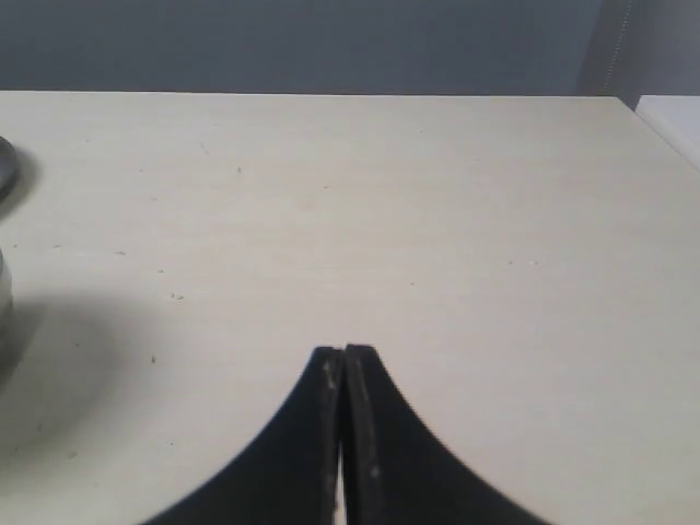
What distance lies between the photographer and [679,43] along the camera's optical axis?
822 millimetres

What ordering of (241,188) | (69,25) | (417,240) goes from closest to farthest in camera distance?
(417,240), (241,188), (69,25)

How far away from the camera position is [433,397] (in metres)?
0.31

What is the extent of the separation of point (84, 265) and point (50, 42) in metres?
0.56

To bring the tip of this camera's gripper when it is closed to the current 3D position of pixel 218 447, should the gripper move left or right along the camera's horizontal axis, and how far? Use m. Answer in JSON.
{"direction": "left", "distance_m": 0.067}

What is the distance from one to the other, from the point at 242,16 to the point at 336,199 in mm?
461

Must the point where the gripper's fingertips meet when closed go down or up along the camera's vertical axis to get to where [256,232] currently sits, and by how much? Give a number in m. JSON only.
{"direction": "up", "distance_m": 0.038}

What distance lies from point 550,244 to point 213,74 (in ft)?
2.01

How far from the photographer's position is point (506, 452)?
28.4 centimetres

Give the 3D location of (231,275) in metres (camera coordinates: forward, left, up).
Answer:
(0.387, 0.084, -0.025)

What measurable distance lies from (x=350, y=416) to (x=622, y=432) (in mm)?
263

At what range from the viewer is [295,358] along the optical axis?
0.33 m

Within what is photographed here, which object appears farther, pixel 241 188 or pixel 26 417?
pixel 241 188

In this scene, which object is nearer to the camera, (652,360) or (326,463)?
(326,463)

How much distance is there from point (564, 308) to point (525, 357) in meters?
0.06

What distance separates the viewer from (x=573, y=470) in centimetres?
27.7

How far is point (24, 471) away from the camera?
26.9 centimetres

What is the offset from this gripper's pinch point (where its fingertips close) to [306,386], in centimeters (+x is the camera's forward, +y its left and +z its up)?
(-2.5, 0.7, 0.6)

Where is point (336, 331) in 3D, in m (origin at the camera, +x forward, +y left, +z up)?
(0.347, 0.008, -0.059)

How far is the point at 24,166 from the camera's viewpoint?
49.9cm

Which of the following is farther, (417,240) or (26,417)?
(417,240)

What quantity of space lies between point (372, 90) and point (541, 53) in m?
0.28

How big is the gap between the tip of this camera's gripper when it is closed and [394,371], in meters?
0.21

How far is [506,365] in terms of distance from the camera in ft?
1.08

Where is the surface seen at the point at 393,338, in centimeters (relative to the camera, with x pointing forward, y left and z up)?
(34.4, -2.9, -6.3)

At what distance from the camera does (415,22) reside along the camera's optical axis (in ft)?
2.69

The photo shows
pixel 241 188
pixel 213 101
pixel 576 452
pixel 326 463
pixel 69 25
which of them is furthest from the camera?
pixel 69 25
